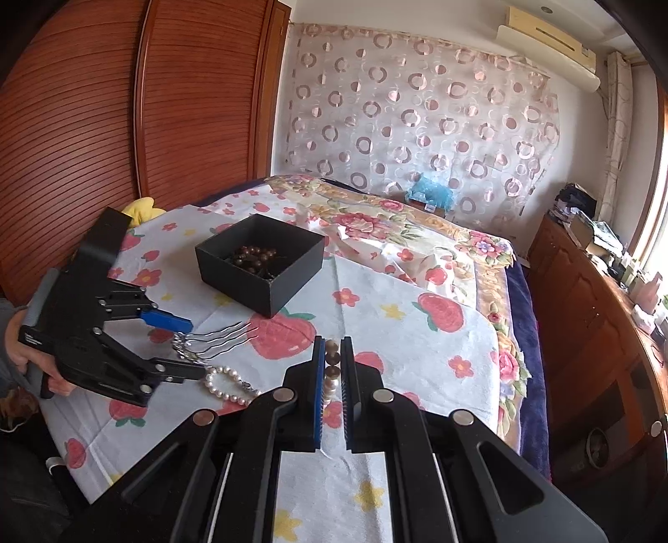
Give the depth of the point at <361, 205> relative to the camera. [m]
approx. 1.33m
What's the camera's distance to the point at <234, 319> in m?
approx. 0.29m
So how far away from us is the point at <481, 108> in this picture in m?
approx. 1.34m
distance from camera to the point at <294, 186> in m?
approx. 1.35m
